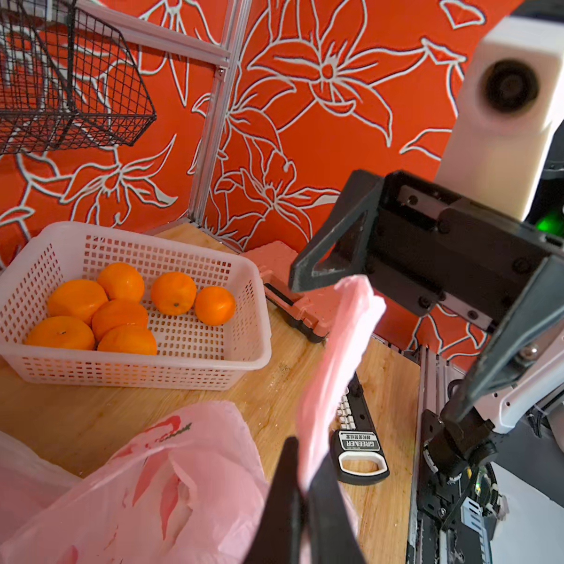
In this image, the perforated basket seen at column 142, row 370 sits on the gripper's left.
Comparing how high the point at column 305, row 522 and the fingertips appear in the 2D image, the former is lower.
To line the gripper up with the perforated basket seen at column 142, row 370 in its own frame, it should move 220 mm to the left and 214 mm down.
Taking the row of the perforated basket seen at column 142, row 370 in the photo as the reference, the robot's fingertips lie below it.
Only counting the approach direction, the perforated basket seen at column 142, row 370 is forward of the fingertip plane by 262 mm.
